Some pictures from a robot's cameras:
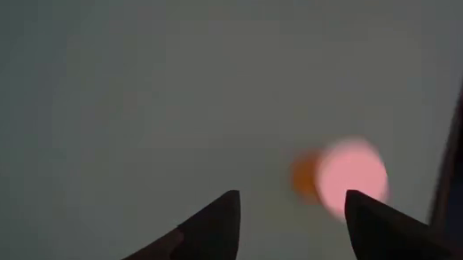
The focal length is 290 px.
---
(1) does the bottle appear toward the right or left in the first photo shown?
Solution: right
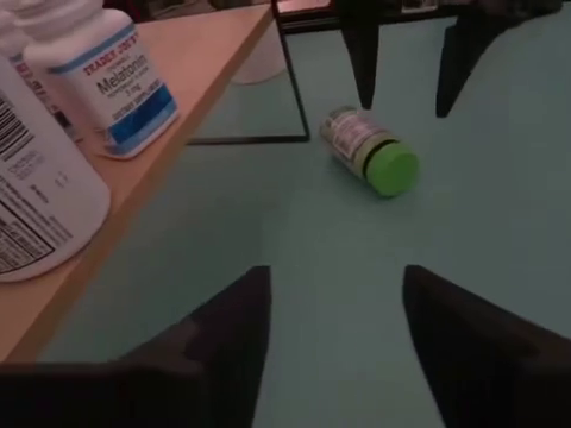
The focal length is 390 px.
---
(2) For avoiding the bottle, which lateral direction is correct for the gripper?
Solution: right
